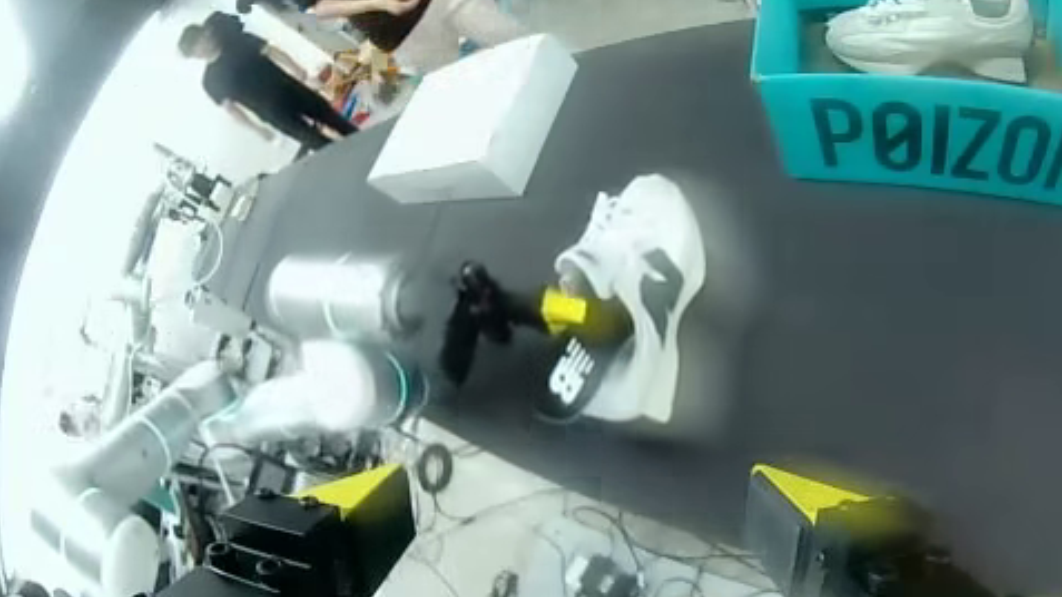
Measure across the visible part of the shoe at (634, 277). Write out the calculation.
Real span ≈ 24.7 cm
Edge pixels: (619, 194), (660, 422)
Span in the image = √((660 - 619)² + (422 - 194)²) = 232 px
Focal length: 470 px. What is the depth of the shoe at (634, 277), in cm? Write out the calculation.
Distance = focal length · real span / span in the image = 470 · 24.7 / 232 = 50.0 cm
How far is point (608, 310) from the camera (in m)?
0.451
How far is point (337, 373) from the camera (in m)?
0.473
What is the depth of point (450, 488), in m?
1.600
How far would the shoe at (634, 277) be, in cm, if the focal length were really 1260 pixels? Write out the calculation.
Distance = focal length · real span / span in the image = 1260 · 24.7 / 232 = 134.1 cm
